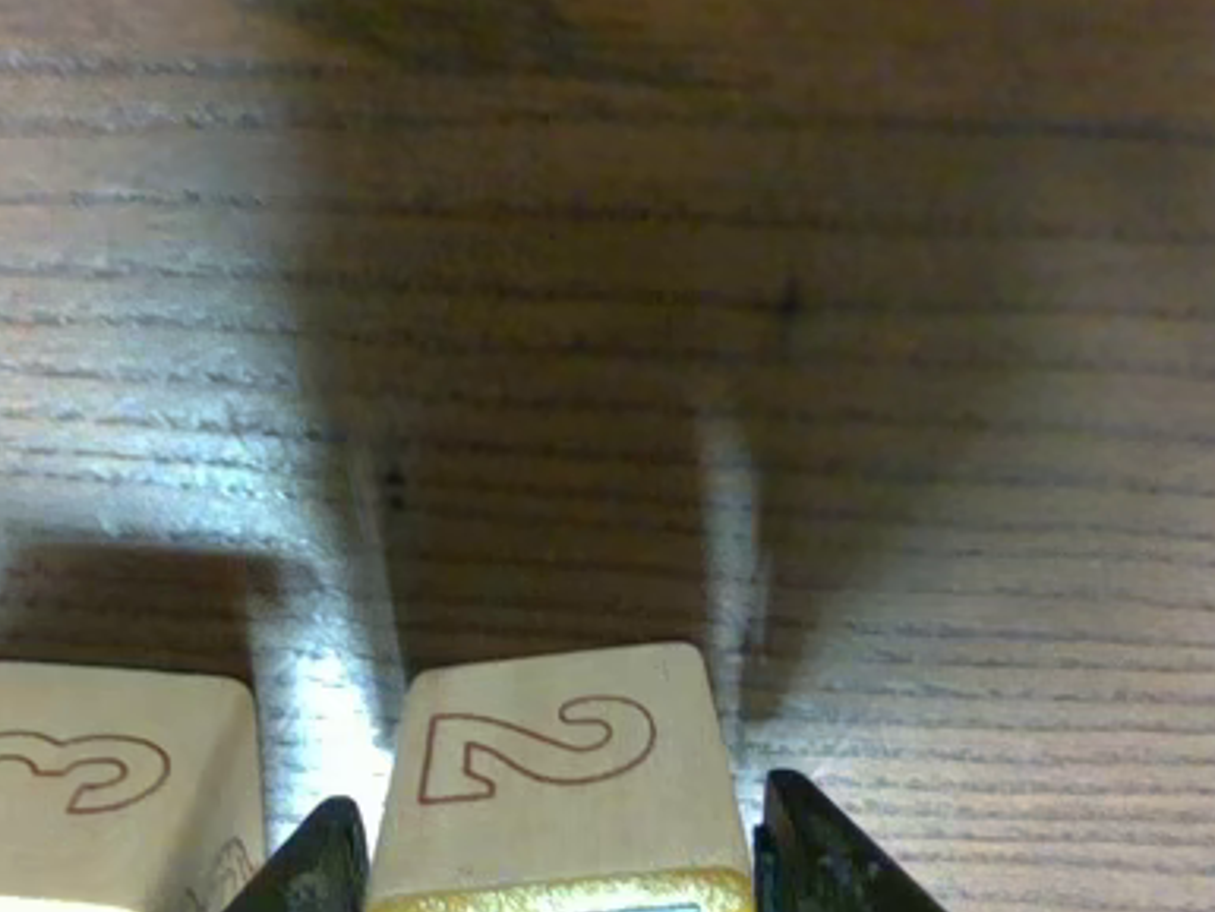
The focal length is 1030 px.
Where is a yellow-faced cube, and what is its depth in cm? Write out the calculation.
Pixel: (560, 888)
Edges: (369, 877), (747, 854)
Span in the image = √((747 - 369)² + (877 - 854)²) = 379 px
Real span ≈ 2.9 cm
Depth = focal length × real span / span in the image = 1030 × 2.9 / 379 = 7.9 cm
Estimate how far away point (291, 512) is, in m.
0.096
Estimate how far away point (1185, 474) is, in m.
0.094
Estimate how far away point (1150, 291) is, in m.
0.087
